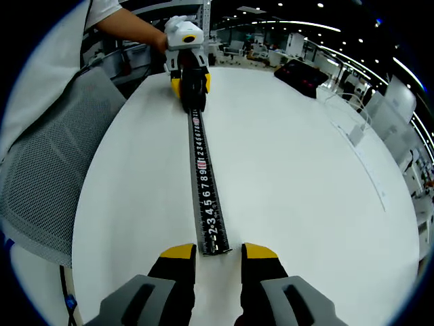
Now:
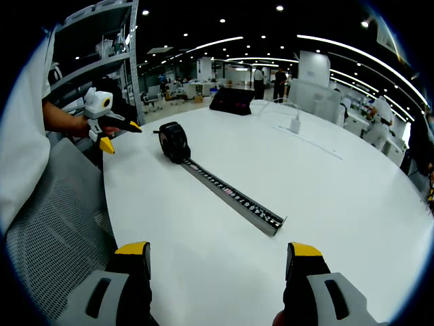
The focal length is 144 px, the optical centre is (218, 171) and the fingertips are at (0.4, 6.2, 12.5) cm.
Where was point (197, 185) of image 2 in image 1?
[183, 144]
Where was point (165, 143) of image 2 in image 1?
[181, 85]
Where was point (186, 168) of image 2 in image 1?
[189, 120]
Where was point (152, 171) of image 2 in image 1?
[160, 113]
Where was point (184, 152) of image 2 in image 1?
[198, 101]
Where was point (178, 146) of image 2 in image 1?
[195, 91]
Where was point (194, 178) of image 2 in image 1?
[187, 134]
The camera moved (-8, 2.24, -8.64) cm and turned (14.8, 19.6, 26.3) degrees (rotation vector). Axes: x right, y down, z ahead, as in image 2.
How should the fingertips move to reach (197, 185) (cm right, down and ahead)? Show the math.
Match in image 1: (183, 144)
Lens distortion: small
With the camera's turn undone = (183, 144) rotated by (-14.8, -19.6, -26.3) degrees = (124, 213)
Shift in x = 124 - 197 = -73 px
Pixels from centre = 124 - 218 = -94 px
Depth = (focal length * move right - pixels from centre * move ahead) / shift = (144 * (-8) - (-94) * (-8.64)) / (-73) = (-1152 - 812.16) / (-73) = -1964.16 / (-73) = 26.9 cm
Right of the camera = (x - centre x) * depth / focal length = (197 - 218) * 26.9 / 144 = -3.9 cm
Down from the camera = (y - centre y) * depth / focal length = (185 - 171) * 26.9 / 144 = 2.6 cm
From the fingertips = (right, down, depth) - fingertips = (-3.9, 2.6, 26.9) - (0.4, 6.2, 12.5) = (-4.3, -3.6, 14.4) cm
Between the fingers? no
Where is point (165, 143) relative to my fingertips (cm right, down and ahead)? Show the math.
Match in image 1: (181, 85)
Lens distortion: too large to triangulate
Estimated depth ~ 31.2 cm
Right of the camera ~ -12.3 cm
Down from the camera ~ -6.5 cm
From the fingertips = (right, down, depth) - fingertips = (-12.3, -6.5, 31.2) - (0.4, 6.2, 12.5) = (-12.7, -12.7, 18.7) cm
Between the fingers? no
